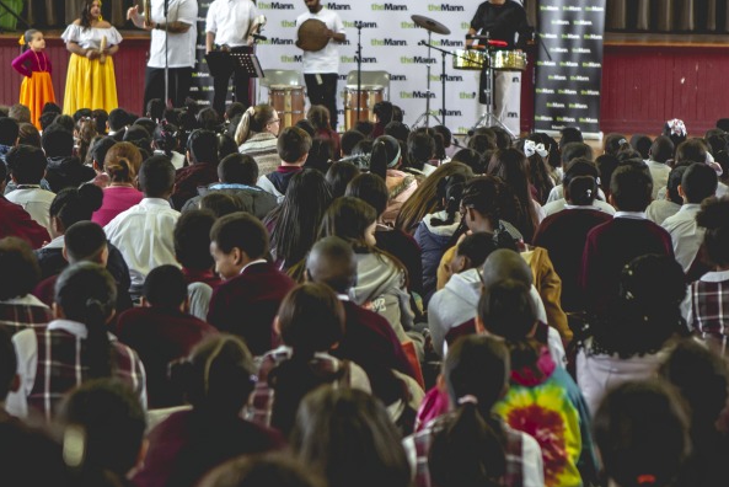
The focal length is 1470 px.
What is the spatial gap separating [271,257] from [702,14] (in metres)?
14.4

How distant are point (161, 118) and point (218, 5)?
294cm

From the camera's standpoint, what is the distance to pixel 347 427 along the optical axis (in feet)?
7.91

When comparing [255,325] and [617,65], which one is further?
[617,65]

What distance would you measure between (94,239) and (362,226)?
88 centimetres

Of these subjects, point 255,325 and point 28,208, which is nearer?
point 255,325

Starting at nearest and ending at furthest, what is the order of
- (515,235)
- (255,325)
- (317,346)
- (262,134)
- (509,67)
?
(317,346) → (255,325) → (515,235) → (262,134) → (509,67)

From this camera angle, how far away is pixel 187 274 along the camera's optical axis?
16.1ft

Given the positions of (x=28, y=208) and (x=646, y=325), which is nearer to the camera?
(x=646, y=325)

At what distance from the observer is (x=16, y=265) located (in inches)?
161

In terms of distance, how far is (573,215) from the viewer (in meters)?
6.07

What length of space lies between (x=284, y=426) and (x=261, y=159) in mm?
4966

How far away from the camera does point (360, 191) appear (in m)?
5.71

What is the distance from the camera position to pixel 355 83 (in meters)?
15.9

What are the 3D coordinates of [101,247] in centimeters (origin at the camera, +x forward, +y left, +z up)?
(471, 84, -1)

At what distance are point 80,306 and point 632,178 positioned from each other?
96.7 inches

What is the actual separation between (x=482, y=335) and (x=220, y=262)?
1.47 m

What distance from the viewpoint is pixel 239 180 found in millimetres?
6649

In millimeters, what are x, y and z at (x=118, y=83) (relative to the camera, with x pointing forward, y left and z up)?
(15930, 2654, 1731)

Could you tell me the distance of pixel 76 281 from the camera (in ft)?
12.7

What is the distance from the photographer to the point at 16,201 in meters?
6.54

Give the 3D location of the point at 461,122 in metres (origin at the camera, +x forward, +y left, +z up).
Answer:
(16.21, -1.07, 1.33)

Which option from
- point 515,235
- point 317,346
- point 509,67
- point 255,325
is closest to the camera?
point 317,346
